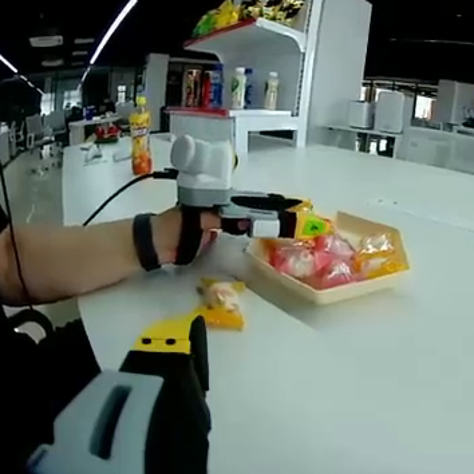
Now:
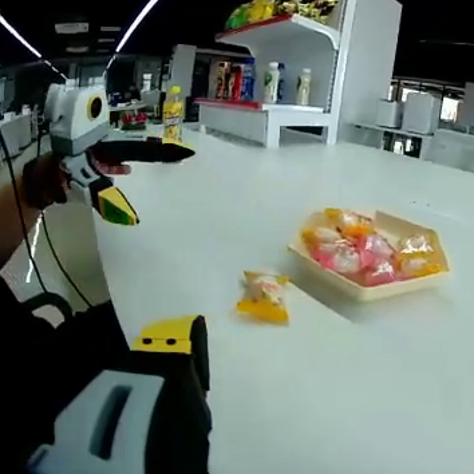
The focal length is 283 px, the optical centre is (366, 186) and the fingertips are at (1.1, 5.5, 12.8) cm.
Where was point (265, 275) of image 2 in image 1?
[221, 281]
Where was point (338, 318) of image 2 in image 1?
[294, 321]
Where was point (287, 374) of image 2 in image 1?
[241, 379]
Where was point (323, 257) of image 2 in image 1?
[278, 261]
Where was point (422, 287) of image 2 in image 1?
[380, 287]
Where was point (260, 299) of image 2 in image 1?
[215, 305]
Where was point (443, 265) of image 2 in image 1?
[403, 264]
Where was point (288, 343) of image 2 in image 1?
[246, 349]
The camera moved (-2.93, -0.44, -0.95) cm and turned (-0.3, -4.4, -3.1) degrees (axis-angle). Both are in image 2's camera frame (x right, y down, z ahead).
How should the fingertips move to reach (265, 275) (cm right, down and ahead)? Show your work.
Match in image 1: (221, 281)
Lens distortion: too large to triangulate
Depth by eye ≈ 27.6 cm
Right of the camera ≈ -10.7 cm
Down from the camera ≈ 9.4 cm
From the fingertips = (right, down, depth) - fingertips = (-10.7, 9.4, 27.6) - (1.1, 5.5, 12.8) = (-11.8, 3.9, 14.8) cm
Would the fingertips close on that exact spot? no
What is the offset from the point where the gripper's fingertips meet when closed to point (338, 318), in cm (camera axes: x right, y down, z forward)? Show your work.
Match in image 1: (294, 321)
Lens distortion: too large to triangulate
Depth by eye ≈ 26.1 cm
Right of the camera ≈ -2.9 cm
Down from the camera ≈ 13.2 cm
From the fingertips = (right, down, depth) - fingertips = (-2.9, 13.2, 26.1) - (1.1, 5.5, 12.8) = (-4.0, 7.7, 13.3) cm
Would the fingertips close on that exact spot? no
